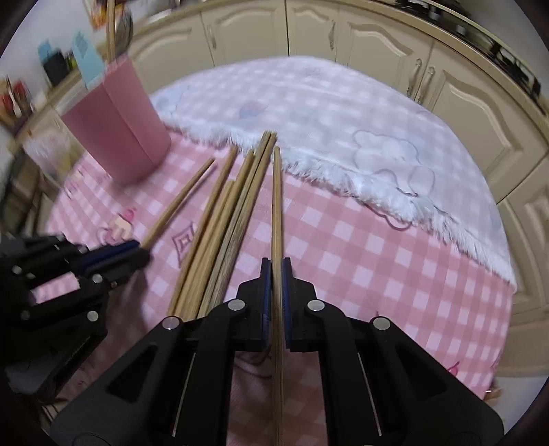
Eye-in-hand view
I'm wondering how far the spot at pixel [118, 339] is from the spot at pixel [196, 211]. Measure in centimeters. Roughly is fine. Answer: 13 cm.
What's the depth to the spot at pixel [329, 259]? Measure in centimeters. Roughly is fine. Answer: 13 cm.
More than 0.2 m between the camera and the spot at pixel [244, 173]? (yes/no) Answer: No.
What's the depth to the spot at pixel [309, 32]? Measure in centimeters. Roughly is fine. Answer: 72 cm.
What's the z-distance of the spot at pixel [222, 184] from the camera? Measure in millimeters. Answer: 164 mm.
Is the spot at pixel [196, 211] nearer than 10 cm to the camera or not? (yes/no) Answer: No.
